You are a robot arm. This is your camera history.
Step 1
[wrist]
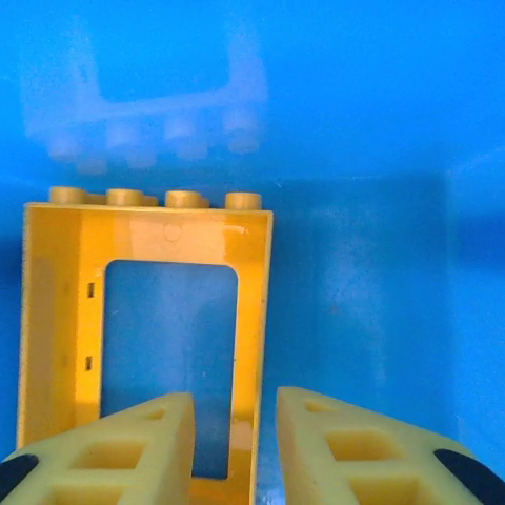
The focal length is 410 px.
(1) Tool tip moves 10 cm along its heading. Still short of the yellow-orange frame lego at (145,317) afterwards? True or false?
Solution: False
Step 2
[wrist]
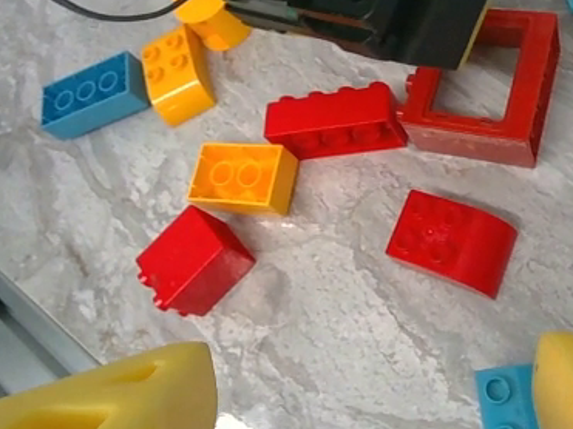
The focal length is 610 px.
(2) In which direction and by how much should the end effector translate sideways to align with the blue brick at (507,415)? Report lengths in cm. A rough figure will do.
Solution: For the blue brick at (507,415): 5 cm to the right.
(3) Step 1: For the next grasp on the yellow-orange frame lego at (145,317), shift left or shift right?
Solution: Left for the yellow-orange frame lego at (145,317).
